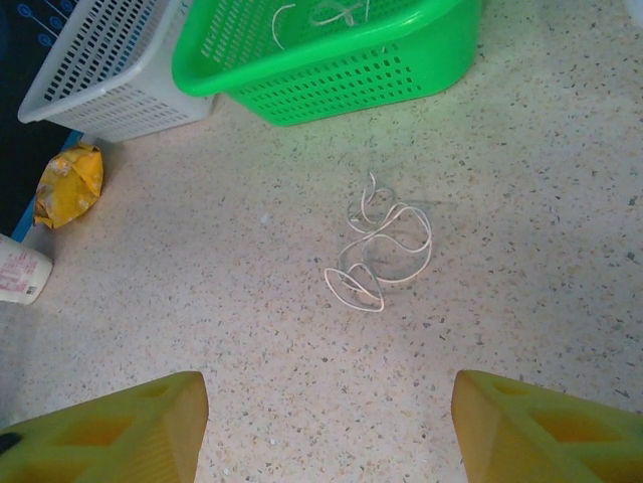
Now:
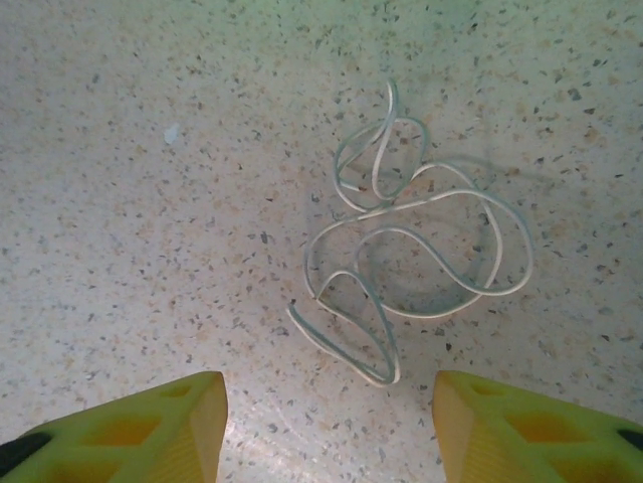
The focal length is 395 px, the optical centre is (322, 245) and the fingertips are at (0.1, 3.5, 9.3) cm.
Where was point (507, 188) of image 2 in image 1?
[436, 211]
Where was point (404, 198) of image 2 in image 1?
[384, 222]
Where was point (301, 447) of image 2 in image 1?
[341, 366]
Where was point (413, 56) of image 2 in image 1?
[385, 160]
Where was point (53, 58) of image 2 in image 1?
[200, 193]
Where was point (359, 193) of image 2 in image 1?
[359, 222]
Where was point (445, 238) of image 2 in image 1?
[408, 241]
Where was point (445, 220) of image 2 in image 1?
[407, 232]
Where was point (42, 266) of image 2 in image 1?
[192, 301]
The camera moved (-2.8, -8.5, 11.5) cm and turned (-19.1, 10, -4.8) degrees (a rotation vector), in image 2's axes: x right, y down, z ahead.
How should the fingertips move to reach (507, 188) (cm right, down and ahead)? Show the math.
Same point in image 1: (436, 211)
Lens distortion: small
Without the rotation = (436, 211) rotated by (19.1, -10, 4.8) degrees = (378, 80)
Parallax in x = 378 - 507 = -129 px
Pixels from centre = 378 - 322 = 56 px
Depth = (focal length × move right - pixels from centre × move ahead) / parallax = (395 × (-2.8) - 56 × 11.5) / (-129) = (-1106 - 644) / (-129) = -1750 / (-129) = 13.6 cm
Right of the camera = (x - centre x) × depth / focal length = (507 - 322) × 13.6 / 395 = 6.4 cm
Down from the camera = (y - centre y) × depth / focal length = (188 - 245) × 13.6 / 395 = -2.0 cm
From the fingertips = (right, down, depth) - fingertips = (6.4, -2.0, 13.6) - (0.1, 3.5, 9.3) = (6.3, -5.5, 4.3) cm
If I closed now, would that point be between the fingertips? no
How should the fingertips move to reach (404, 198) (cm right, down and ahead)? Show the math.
Same point in image 1: (384, 222)
Lens distortion: small
Without the rotation = (384, 222) rotated by (19.1, -10, 4.8) degrees = (324, 86)
Parallax in y = 86 - 198 = -112 px
Pixels from centre = 86 - 245 = -159 px
Depth = (focal length × move down - pixels from centre × move ahead) / parallax = (395 × (-8.5) - (-159) × 11.5) / (-112) = (-3357.5 - (-1828.5)) / (-112) = -1529 / (-112) = 13.7 cm
Right of the camera = (x - centre x) × depth / focal length = (404 - 322) × 13.7 / 395 = 2.8 cm
Down from the camera = (y - centre y) × depth / focal length = (198 - 245) × 13.7 / 395 = -1.6 cm
From the fingertips = (right, down, depth) - fingertips = (2.8, -1.6, 13.7) - (0.1, 3.5, 9.3) = (2.7, -5.1, 4.4) cm
If I closed now, would that point be between the fingertips? no
